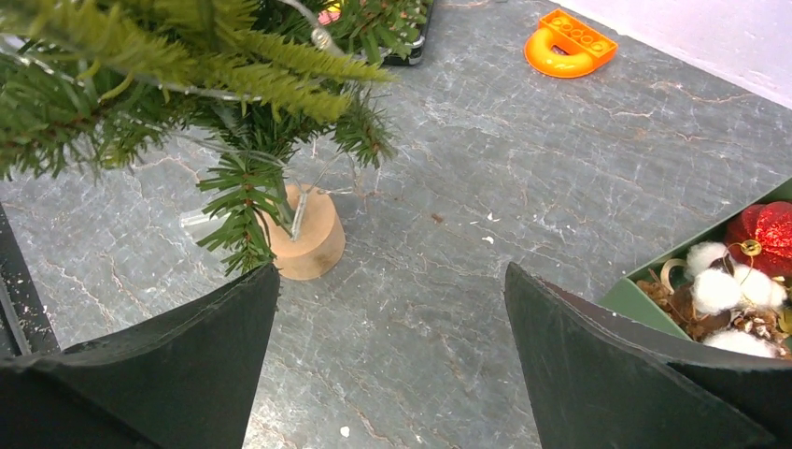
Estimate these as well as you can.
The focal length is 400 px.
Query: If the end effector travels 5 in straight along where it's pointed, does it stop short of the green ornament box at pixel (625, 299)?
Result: no
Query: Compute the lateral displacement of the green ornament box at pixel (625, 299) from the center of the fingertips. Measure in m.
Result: That's 0.169 m right.
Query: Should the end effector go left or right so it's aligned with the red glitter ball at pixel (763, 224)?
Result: Right!
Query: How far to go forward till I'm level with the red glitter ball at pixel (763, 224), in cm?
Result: Roughly 10.2 cm ahead of the tips.
